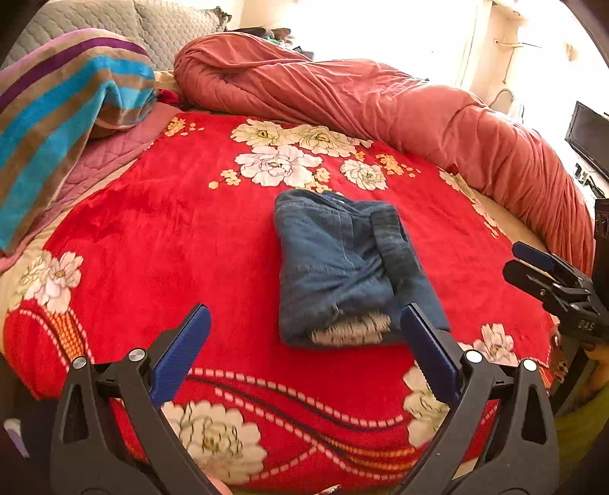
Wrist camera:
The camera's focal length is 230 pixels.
[INFO] point (148, 332) observed depth: 17.0 cm
[INFO] 3D distance between point (125, 233) and point (126, 293): 9.9 cm
[INFO] point (194, 257) depth estimate: 24.7 cm
[INFO] point (393, 201) z distance from camera: 41.6 cm
[INFO] Euclidean distance point (194, 257) to point (478, 126): 83.1 cm
